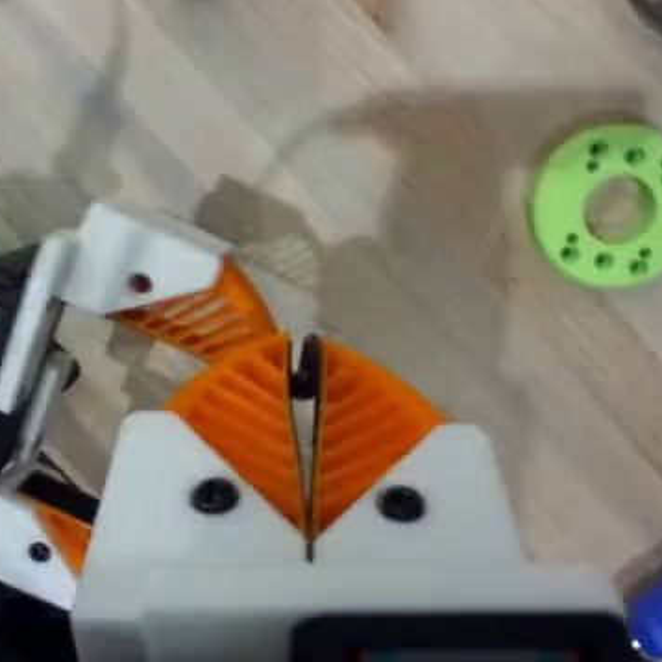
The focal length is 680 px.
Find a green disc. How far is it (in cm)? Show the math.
Pixel: (625, 150)
Edges: (616, 124), (616, 285)
Size in the image = 285 - 124 = 161 px
True size ≈ 8.7 cm
Depth = focal length * true size / size in the image = 680 * 8.7 / 161 = 36.7 cm
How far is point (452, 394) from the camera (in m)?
0.430
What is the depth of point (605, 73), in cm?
37.0
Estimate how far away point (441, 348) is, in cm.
42.4
